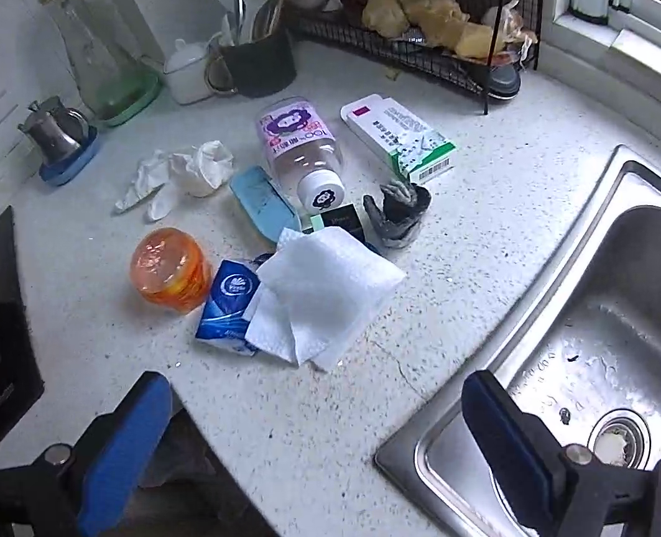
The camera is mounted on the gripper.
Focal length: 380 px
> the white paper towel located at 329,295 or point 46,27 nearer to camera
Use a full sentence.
The nearer to the camera, of the white paper towel located at 329,295 and point 46,27, is the white paper towel located at 329,295.
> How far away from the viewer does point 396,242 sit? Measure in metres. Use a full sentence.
Point 396,242 has a depth from the camera of 0.288 metres.
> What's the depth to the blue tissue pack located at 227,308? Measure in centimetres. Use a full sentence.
The blue tissue pack located at 227,308 has a depth from the camera of 28.1 centimetres.
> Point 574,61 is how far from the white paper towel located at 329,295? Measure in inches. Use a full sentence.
The white paper towel located at 329,295 and point 574,61 sit about 17.1 inches from each other.
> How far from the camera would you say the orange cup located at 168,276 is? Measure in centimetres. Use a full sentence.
The orange cup located at 168,276 appears at a camera distance of 27.4 centimetres.
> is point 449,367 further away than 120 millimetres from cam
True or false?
true
